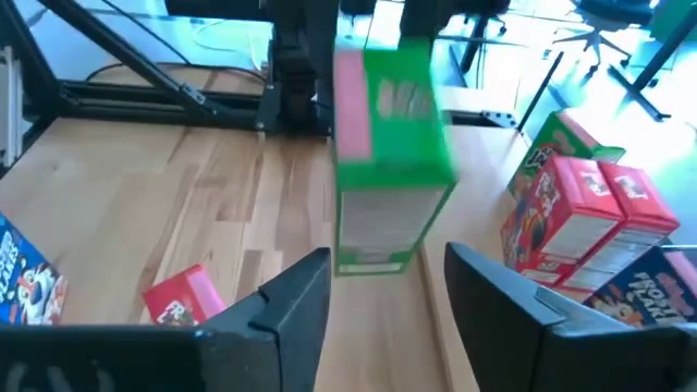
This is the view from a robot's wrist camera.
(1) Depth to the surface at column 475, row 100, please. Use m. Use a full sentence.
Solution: In camera coordinates, the surface at column 475, row 100 has a depth of 0.652m.
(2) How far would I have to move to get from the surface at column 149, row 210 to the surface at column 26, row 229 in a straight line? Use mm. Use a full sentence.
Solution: The distance from the surface at column 149, row 210 to the surface at column 26, row 229 is 126mm.
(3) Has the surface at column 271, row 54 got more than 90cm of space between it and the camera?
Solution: No.
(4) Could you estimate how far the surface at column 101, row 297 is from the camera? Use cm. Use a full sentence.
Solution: The camera sees the surface at column 101, row 297 at a depth of 35.5cm.
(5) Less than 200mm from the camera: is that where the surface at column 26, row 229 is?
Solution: No.
